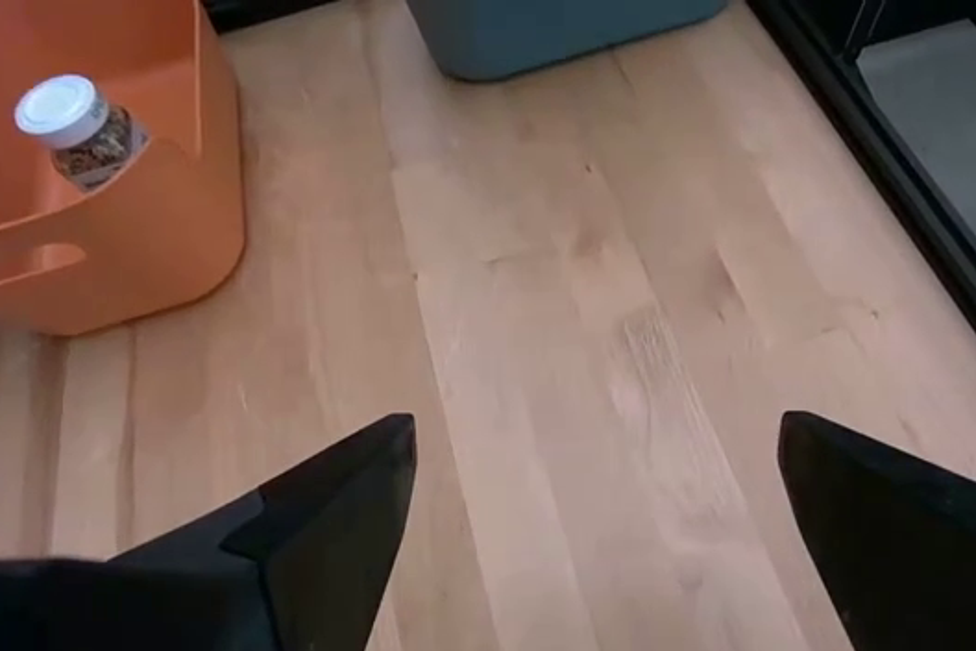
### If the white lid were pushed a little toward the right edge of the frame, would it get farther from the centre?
no

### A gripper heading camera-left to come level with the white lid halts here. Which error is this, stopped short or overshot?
stopped short

